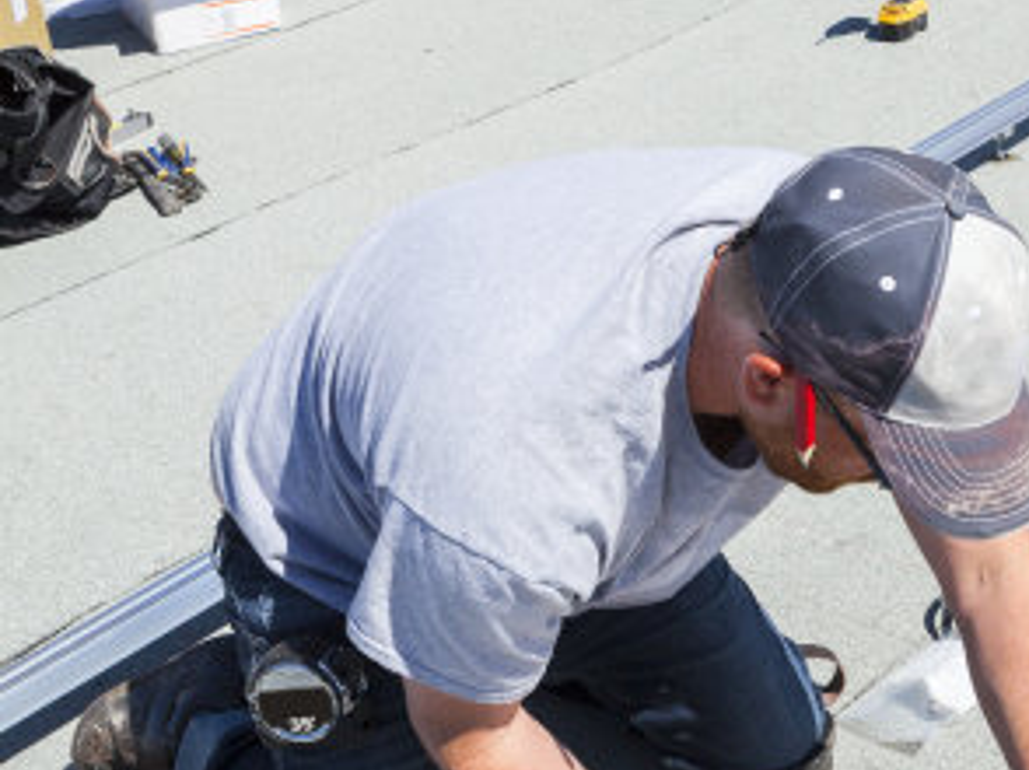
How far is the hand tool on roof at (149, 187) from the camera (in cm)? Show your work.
Edge pixels: (128, 152), (181, 213)
True size ≈ 24.0 cm
Size in pixels = √((181 − 128)² + (213 − 152)²) = 81 px
Focal length ≈ 1660 px
Depth = focal length × true size ÷ size in pixels = 1660 × 24.0 ÷ 81 = 491.9 cm
